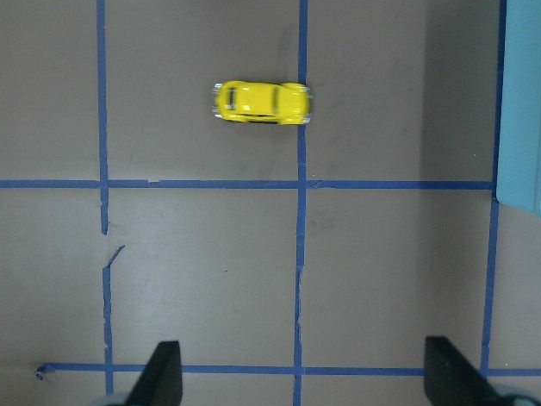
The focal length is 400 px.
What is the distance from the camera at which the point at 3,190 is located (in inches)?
19.87

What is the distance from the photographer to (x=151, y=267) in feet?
1.675

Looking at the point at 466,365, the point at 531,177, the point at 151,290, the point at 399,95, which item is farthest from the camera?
the point at 151,290

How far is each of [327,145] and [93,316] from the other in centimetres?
37.3

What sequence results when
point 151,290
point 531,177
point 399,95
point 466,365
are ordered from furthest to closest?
1. point 151,290
2. point 399,95
3. point 531,177
4. point 466,365

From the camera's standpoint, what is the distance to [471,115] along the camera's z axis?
1.582ft

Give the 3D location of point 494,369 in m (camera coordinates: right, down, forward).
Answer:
(0.290, 0.216, 0.513)

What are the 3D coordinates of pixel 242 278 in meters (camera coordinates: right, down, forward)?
(-0.036, 0.097, 0.509)

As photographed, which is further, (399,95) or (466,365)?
(399,95)

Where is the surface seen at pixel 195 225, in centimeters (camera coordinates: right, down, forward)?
(-9.4, 2.8, 50.4)

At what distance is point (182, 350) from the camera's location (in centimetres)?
52.0

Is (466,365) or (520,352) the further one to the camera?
(520,352)

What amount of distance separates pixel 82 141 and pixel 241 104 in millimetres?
207

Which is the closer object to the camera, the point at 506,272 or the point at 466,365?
the point at 466,365

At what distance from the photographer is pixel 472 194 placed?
0.492 metres

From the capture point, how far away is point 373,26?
1.557ft

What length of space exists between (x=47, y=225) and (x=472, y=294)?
547mm

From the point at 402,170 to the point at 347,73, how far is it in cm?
13.6

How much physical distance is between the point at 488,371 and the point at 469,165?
0.270 m

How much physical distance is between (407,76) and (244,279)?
32.3cm

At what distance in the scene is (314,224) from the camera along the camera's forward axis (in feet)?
1.641

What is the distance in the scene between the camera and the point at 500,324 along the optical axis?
1.664 ft

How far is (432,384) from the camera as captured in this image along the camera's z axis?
13.9cm
